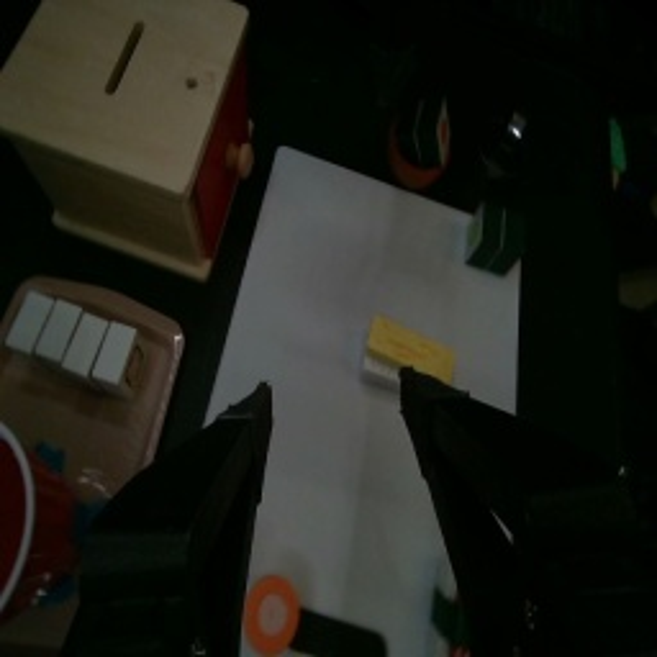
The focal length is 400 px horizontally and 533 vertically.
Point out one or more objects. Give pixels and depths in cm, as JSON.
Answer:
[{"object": "egg", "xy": [411, 345], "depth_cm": 33.6}, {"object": "white mat", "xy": [347, 309], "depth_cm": 36.5}]

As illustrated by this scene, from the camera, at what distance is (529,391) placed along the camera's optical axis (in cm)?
36.6

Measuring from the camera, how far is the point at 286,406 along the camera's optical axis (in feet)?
1.11

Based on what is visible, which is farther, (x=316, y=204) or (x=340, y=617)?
(x=316, y=204)

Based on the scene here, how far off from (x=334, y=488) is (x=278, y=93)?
0.985 feet

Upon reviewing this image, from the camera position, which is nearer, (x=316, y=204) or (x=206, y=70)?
(x=206, y=70)

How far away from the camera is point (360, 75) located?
1.424 feet

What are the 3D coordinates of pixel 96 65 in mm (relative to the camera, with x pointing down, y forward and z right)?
(-141, 280, -164)

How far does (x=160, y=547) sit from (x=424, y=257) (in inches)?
13.74

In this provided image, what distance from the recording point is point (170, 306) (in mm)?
348

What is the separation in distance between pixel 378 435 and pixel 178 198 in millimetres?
207

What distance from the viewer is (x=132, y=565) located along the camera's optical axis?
6.9 cm

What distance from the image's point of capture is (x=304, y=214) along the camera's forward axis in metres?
0.38

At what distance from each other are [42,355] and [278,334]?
0.18 metres

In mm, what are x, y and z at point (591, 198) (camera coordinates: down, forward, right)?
(-108, 431, 283)

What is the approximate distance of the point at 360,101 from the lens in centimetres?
42.5

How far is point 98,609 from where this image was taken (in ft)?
0.23
